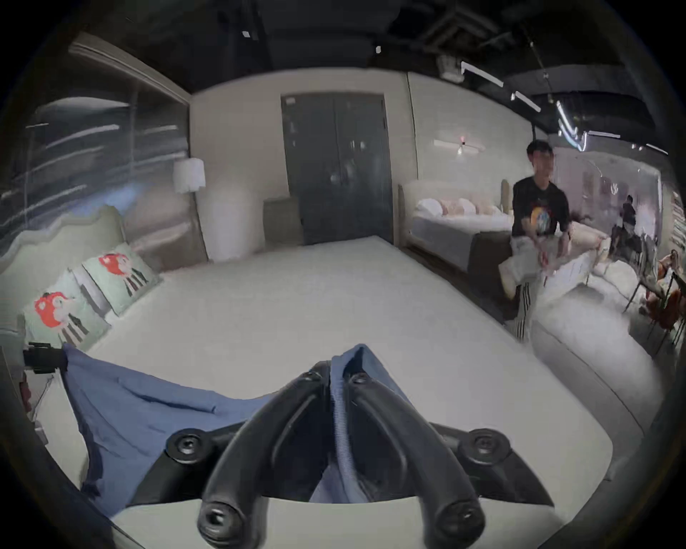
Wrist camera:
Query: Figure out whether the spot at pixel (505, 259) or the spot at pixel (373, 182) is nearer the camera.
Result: the spot at pixel (505, 259)
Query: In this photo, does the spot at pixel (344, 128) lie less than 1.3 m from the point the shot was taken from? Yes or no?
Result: no
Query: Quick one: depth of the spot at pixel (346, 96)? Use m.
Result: 2.09 m
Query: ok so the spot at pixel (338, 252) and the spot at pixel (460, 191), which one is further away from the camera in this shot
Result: the spot at pixel (460, 191)
